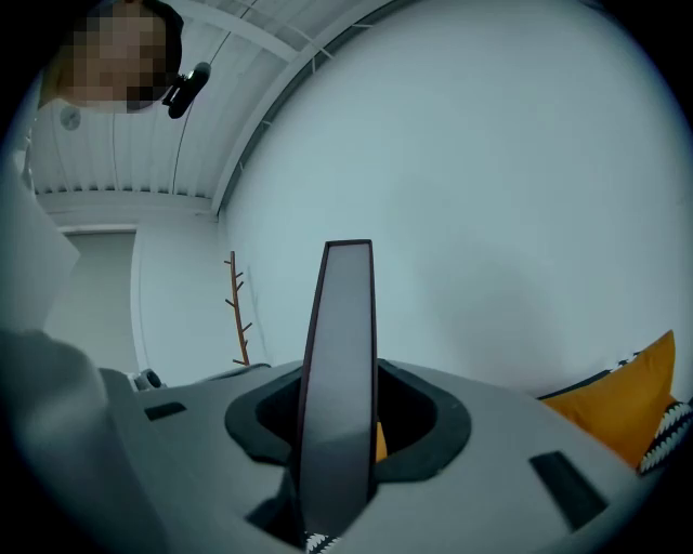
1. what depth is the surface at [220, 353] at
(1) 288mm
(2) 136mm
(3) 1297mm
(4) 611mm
3
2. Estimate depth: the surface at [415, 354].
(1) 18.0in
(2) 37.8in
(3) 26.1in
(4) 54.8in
1
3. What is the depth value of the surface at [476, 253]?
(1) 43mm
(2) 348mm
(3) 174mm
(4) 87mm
2
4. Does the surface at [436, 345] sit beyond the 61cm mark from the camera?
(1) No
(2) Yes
1
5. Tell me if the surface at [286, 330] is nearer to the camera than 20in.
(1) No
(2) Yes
1
